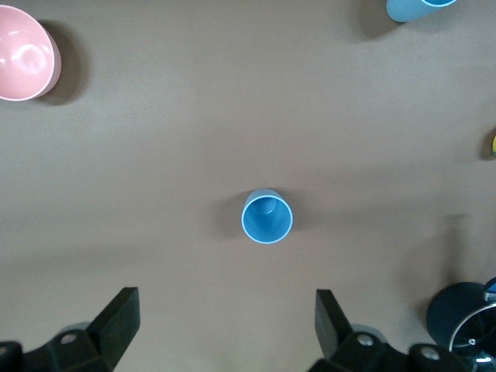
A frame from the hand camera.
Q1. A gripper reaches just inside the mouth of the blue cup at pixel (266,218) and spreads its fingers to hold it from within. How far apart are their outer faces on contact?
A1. 7 cm

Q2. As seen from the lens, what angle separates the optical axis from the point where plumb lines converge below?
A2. 12°

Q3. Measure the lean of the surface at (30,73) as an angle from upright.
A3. 83°

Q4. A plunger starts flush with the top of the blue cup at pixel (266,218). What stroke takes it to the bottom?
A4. 10 cm

